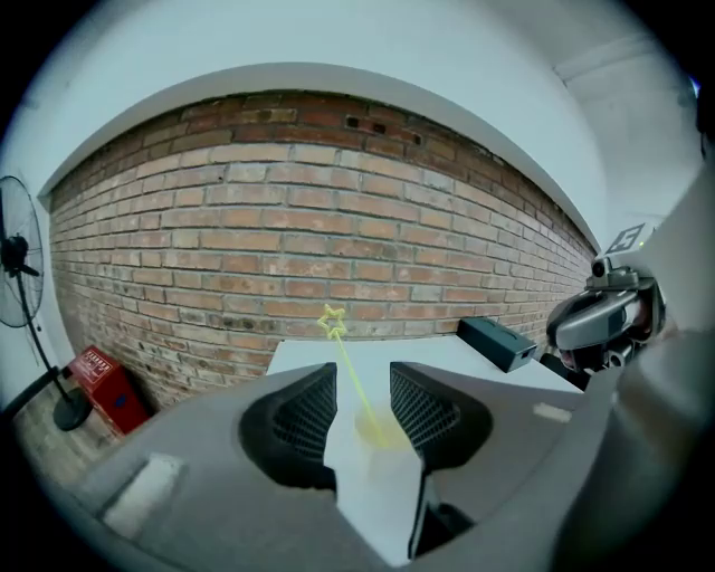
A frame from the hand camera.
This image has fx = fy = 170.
In this image, the depth of the surface at (359,198) is roughly 41 cm.
The distance from the camera to the surface at (501,312) is 62 cm.
The distance from the camera to the surface at (406,333) is 53 cm.
The distance between the lens and the surface at (502,283) is 58 cm.
Along the camera's viewing axis, the surface at (343,134) is 36 cm out.
The distance from the camera to the surface at (266,296) is 42 cm.
The z-distance from the camera to the surface at (291,162) is 36 cm.
